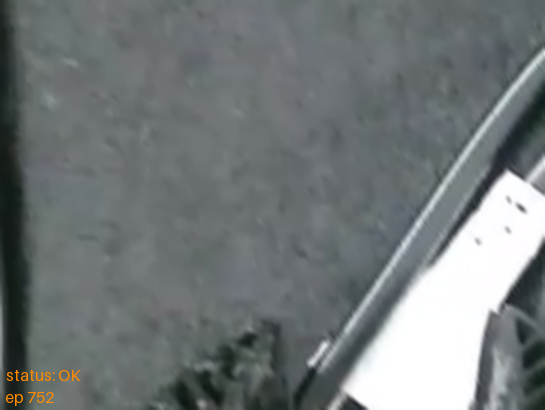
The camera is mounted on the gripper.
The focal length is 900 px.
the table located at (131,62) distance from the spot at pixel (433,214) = 5.3 cm
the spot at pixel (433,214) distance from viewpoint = 12.9 cm
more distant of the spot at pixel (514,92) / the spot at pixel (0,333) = The spot at pixel (0,333)
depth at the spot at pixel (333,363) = 13.3 cm
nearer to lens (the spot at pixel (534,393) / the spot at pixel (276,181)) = The spot at pixel (534,393)
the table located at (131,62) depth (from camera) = 14.3 cm
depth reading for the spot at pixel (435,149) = 12.9 cm
